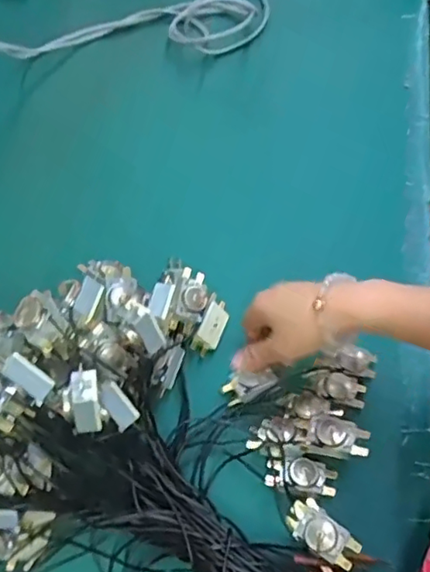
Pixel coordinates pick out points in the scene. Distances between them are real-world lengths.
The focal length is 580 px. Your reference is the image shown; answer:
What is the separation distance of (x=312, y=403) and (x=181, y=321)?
5.44 inches

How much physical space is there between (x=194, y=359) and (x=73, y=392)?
168 millimetres

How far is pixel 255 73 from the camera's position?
0.724m

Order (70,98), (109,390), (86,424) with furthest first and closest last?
(70,98) → (109,390) → (86,424)

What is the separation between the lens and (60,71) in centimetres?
67.9

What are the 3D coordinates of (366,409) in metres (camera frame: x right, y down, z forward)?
(0.140, 0.114, 0.536)

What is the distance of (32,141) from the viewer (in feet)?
2.259

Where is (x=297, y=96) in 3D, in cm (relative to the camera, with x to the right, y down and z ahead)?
(10.2, -23.6, 73.3)

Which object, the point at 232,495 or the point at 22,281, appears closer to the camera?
the point at 232,495

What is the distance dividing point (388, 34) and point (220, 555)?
0.621m

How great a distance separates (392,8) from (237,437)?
0.567m

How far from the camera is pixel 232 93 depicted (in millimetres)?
715

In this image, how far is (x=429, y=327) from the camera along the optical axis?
1.320 ft

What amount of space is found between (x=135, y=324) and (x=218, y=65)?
0.403 m

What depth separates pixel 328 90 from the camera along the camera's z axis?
2.383 ft

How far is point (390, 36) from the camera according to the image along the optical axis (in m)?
0.722

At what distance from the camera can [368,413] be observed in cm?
53.5

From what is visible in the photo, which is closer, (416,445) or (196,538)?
(196,538)

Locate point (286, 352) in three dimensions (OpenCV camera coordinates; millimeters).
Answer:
(56, 52, 459)

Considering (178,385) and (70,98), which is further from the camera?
(70,98)

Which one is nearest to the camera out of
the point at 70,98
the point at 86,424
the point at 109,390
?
the point at 86,424

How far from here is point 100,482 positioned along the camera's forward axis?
0.474 metres

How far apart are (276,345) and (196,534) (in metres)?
0.162
